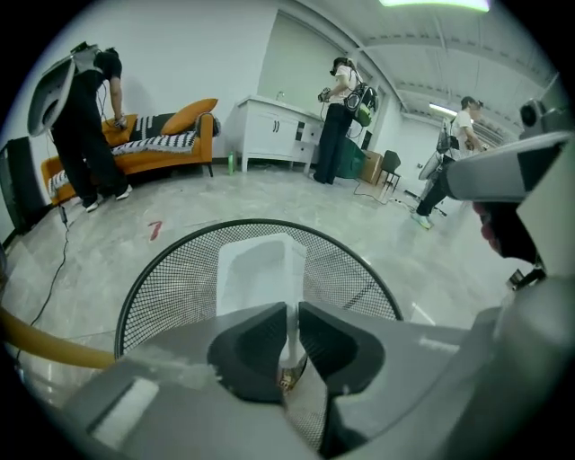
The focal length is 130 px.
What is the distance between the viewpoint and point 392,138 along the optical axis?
285.0cm

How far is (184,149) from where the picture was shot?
2.439ft

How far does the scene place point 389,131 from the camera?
2635mm

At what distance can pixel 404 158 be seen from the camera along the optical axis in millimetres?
2943

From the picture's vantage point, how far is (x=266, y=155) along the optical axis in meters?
1.33

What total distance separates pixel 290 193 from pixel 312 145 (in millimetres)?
1024

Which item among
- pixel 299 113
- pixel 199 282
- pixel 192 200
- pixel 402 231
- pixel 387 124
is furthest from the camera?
pixel 387 124

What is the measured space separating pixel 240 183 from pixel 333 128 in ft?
3.35

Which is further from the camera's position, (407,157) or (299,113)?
(407,157)

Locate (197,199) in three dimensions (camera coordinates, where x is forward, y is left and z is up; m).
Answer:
(0.702, 0.556, 0.218)

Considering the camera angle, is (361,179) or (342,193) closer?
(342,193)

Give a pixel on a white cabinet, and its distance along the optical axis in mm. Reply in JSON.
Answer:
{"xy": [274, 130], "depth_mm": 1197}

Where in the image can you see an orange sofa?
(162,160)

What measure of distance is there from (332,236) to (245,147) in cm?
121.4

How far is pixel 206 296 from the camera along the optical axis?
1.021 feet

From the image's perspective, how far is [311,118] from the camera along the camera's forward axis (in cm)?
127.5

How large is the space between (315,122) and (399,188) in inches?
141.45

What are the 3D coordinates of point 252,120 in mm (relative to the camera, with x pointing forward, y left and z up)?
(1028, 363, 1082)

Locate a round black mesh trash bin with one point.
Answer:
(179, 252)

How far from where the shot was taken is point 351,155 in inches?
70.14
